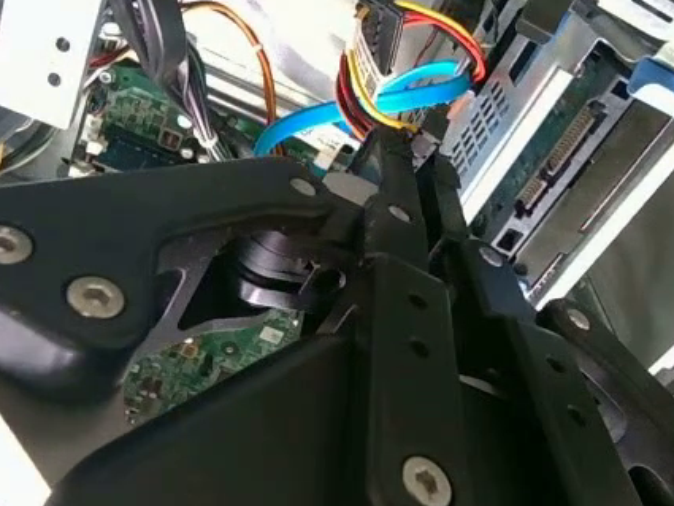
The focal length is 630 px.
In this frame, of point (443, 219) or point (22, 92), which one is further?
point (22, 92)

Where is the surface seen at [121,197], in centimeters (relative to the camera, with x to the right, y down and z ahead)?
(-3.0, -0.8, 8.8)

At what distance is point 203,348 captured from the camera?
16.44 inches

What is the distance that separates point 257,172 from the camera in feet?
0.358

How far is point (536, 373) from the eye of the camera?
0.293ft

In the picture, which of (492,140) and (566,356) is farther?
(492,140)

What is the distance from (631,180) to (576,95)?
0.030 meters

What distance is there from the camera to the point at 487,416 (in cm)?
8.7

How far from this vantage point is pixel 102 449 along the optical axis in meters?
0.062

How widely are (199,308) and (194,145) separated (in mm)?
230

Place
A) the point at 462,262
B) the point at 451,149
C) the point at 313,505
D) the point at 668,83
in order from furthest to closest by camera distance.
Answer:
the point at 451,149 > the point at 668,83 > the point at 462,262 > the point at 313,505

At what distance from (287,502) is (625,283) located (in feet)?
0.791

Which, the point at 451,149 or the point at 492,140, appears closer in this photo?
the point at 492,140

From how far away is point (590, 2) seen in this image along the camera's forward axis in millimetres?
180

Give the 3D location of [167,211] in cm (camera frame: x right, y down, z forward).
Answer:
(-2.4, -0.6, 8.9)

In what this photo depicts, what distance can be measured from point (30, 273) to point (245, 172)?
0.044 meters

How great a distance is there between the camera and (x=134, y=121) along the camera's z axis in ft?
1.062

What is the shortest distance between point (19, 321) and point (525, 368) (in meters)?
0.065

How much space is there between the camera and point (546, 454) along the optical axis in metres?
0.078

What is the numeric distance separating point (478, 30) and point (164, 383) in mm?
312

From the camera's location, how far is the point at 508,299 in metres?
0.115

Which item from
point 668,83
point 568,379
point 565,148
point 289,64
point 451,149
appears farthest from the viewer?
point 289,64

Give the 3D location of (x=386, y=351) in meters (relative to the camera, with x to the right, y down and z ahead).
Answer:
(0.006, 0.012, 0.080)
